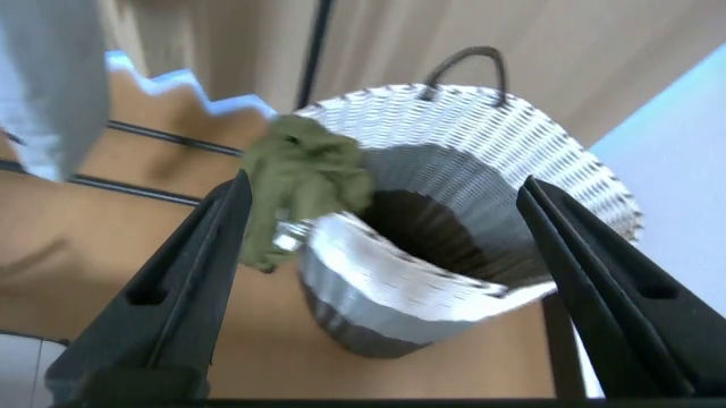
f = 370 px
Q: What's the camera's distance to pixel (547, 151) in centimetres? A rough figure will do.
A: 59 centimetres
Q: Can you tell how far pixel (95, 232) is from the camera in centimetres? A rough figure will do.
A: 69 centimetres
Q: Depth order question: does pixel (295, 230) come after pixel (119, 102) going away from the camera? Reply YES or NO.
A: NO
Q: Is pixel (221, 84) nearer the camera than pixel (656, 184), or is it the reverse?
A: Pixel (656, 184)
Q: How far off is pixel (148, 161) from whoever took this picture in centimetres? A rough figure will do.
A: 79 centimetres
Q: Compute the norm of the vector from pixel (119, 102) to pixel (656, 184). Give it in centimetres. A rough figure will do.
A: 116 centimetres
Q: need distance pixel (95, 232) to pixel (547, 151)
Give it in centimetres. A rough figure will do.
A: 82 centimetres
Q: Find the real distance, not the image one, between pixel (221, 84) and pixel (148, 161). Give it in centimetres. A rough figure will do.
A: 26 centimetres
